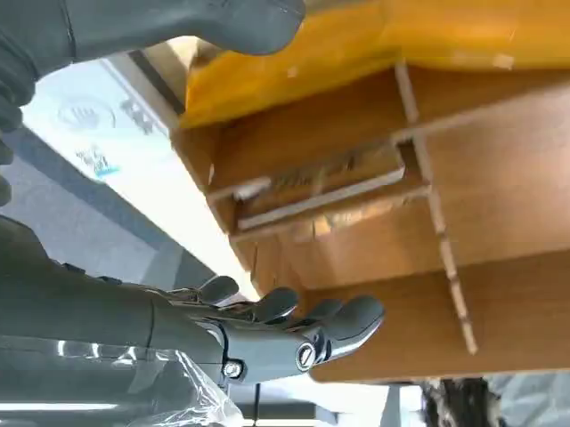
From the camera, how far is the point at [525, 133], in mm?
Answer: 183
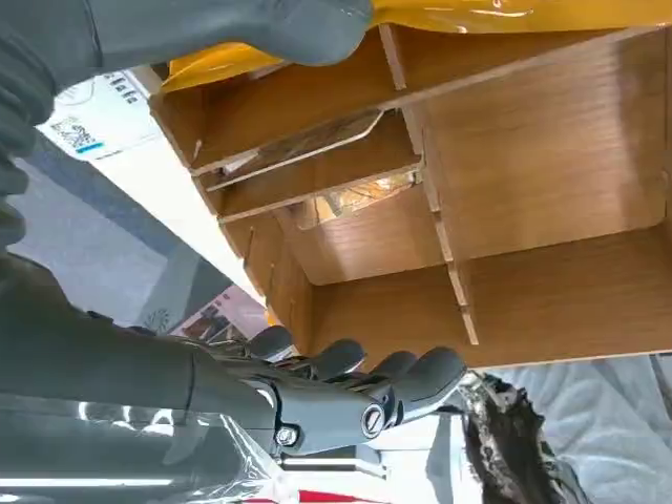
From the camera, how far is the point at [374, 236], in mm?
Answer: 259
